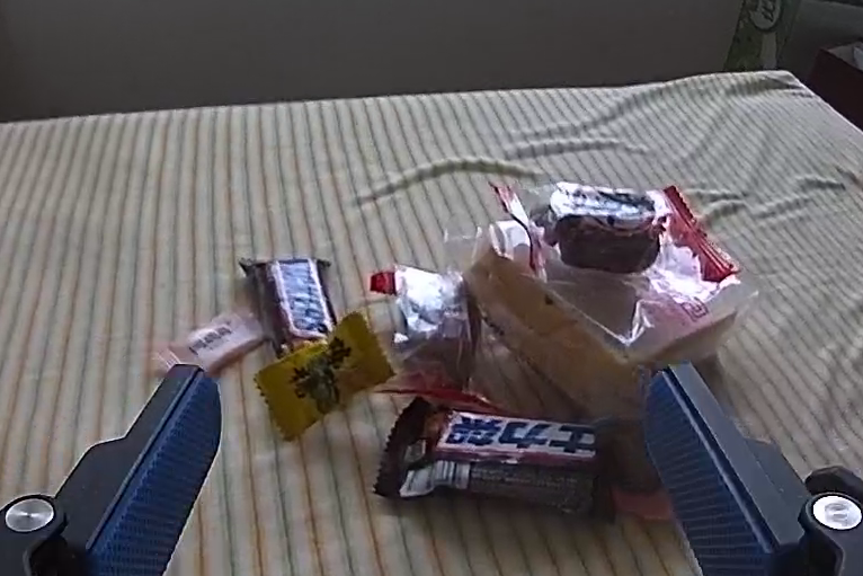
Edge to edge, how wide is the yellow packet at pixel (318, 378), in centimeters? Roughly 2.5 cm.
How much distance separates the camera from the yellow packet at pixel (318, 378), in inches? Roughly 9.4 in.
